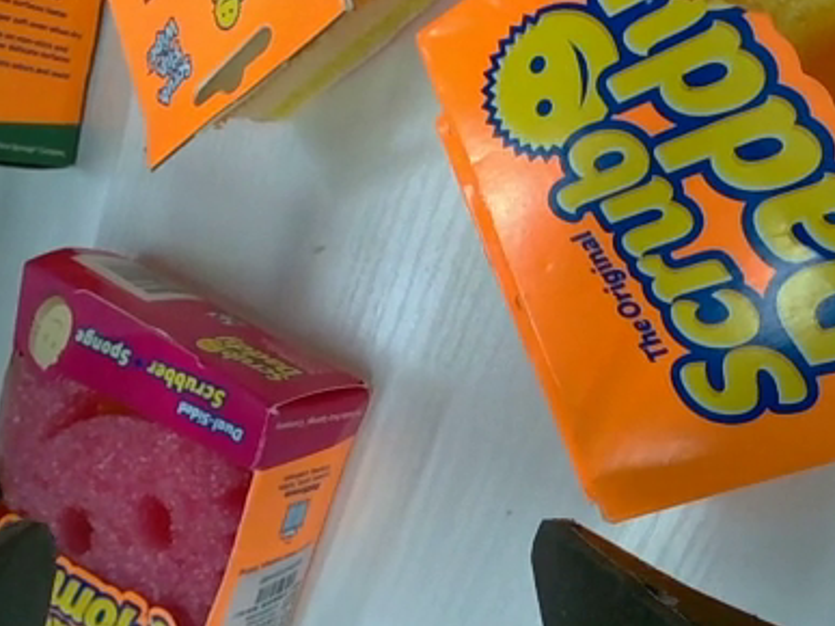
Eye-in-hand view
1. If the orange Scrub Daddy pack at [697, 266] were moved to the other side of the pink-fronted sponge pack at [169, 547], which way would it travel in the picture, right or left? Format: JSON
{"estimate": "left"}
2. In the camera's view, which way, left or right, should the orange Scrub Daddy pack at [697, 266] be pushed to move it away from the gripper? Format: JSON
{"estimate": "right"}
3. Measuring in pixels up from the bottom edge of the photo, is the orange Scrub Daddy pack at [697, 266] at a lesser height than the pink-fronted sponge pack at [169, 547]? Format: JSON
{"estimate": "no"}
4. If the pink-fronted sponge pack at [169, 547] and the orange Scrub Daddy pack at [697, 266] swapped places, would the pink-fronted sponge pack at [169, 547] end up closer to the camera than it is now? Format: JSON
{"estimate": "yes"}
